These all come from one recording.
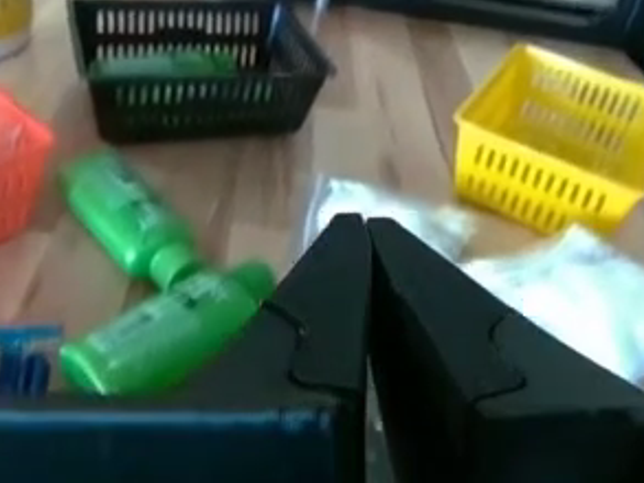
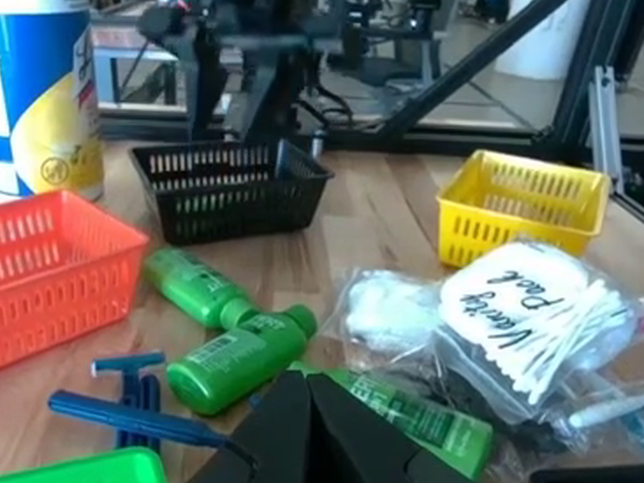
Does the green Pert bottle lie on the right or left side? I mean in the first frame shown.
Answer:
left
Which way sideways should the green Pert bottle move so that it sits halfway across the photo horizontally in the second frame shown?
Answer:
left
